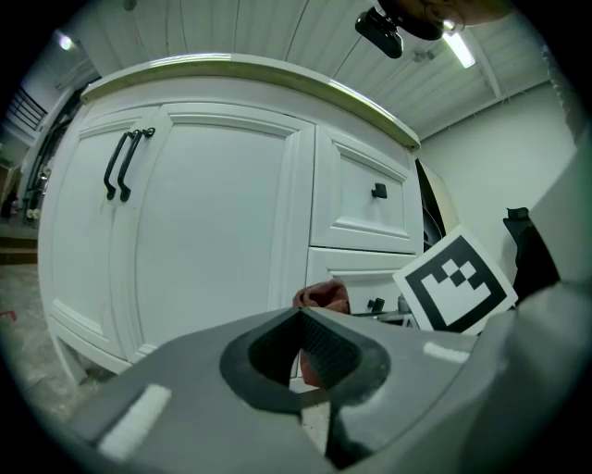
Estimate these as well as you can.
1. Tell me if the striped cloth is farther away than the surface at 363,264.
Not in the image
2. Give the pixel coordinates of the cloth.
319,297
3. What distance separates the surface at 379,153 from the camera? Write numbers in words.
Ten inches
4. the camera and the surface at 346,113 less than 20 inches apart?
Yes
